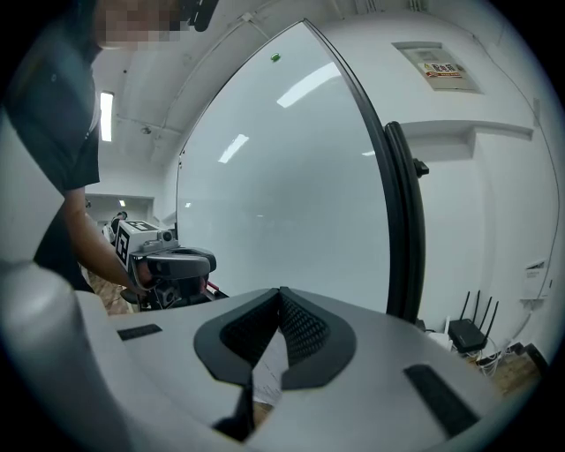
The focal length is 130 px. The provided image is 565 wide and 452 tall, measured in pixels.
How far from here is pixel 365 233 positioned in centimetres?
13.5

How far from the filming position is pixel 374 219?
128mm

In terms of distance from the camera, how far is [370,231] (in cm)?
13.1

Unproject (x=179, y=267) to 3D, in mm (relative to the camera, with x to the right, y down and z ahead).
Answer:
(-132, 54, 142)

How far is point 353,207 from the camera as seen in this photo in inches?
5.54

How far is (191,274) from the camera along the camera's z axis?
144 mm

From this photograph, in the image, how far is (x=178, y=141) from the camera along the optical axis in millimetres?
1559

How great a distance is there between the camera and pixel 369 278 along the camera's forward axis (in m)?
0.132

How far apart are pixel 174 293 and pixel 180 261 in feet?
0.310

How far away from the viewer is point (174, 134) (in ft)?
5.223

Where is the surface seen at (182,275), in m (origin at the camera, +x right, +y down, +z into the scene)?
(-0.129, 0.065, 0.142)
